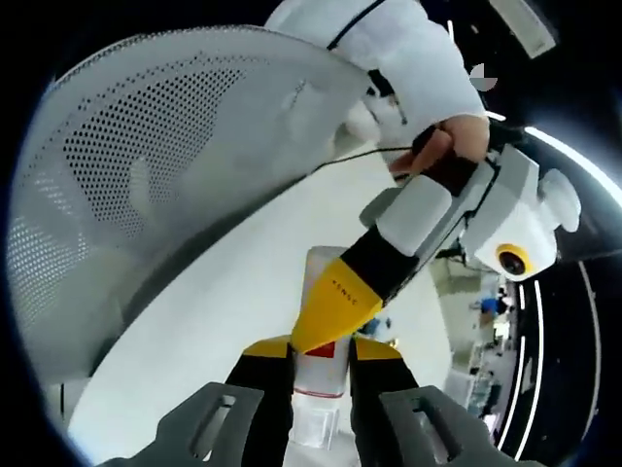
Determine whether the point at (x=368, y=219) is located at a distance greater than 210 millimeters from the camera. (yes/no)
no

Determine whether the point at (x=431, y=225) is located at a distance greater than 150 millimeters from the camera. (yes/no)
no

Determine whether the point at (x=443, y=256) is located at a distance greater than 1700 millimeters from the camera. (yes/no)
no

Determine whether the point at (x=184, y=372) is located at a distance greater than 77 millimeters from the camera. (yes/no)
yes

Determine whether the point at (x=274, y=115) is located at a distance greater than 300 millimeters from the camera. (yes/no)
no

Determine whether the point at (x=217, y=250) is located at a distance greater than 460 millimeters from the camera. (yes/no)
no

